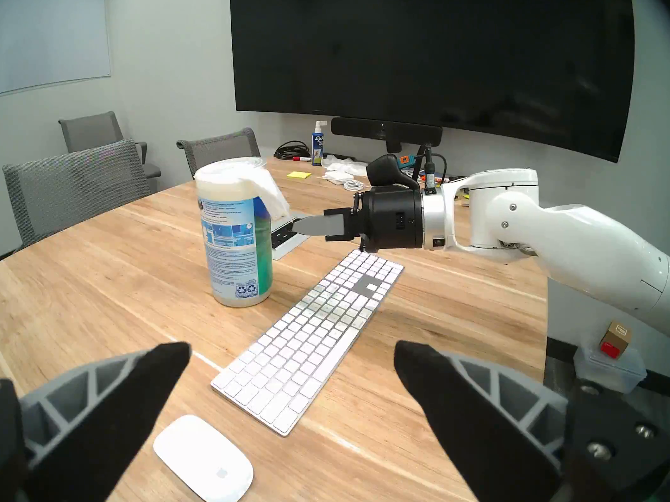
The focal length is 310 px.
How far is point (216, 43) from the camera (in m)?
1.582
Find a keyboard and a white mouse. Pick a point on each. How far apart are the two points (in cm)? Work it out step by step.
Keyboard: at (278, 376), depth ≈ 37.8 cm
White mouse: at (199, 455), depth ≈ 28.3 cm
Gap in the image plane ≈ 8.7 cm
Depth gap = 37.8 − 28.3 = 9.5 cm
Total distance = √(gap in the image plane² + depth gap²) = √(8.7² + 9.5²) = 12.9 cm
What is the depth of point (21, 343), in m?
0.416
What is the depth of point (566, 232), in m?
0.265
